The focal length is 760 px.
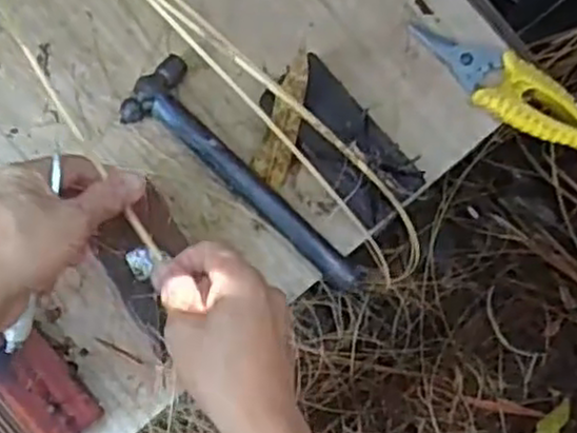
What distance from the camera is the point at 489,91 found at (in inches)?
24.11

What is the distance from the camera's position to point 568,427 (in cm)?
137.3

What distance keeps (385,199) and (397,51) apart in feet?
0.440

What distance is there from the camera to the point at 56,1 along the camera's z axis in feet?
1.917

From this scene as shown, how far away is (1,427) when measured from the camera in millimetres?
521

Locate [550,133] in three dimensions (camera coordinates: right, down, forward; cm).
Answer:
(19.3, -5.9, 60.8)

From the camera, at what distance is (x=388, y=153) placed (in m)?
0.560

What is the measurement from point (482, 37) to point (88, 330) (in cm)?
37.7

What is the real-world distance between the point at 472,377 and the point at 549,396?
0.468 feet

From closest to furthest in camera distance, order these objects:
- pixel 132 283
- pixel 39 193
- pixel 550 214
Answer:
pixel 39 193
pixel 132 283
pixel 550 214

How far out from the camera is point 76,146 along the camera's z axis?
567 millimetres

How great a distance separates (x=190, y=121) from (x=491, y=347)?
3.096ft

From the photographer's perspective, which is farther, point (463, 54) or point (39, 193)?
point (463, 54)

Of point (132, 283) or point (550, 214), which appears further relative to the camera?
point (550, 214)

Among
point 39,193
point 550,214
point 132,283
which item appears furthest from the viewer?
point 550,214

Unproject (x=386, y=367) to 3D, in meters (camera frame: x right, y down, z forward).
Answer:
(0.164, 0.259, 1.299)

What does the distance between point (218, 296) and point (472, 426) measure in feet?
3.338

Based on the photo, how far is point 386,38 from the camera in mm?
622

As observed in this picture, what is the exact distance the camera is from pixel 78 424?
0.504 metres

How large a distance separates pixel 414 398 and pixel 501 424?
0.546 feet

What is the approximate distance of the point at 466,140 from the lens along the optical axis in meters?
0.611

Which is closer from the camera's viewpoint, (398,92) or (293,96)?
(293,96)

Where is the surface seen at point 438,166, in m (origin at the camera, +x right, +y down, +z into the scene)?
(0.111, -0.035, 0.603)
